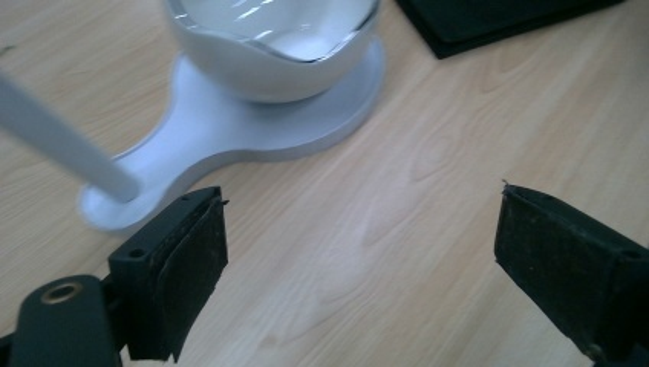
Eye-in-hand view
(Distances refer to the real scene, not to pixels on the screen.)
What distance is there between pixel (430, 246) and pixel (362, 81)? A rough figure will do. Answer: 0.14 m
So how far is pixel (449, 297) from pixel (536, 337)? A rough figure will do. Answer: 0.05 m
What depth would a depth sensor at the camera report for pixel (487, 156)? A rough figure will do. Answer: 0.22 m
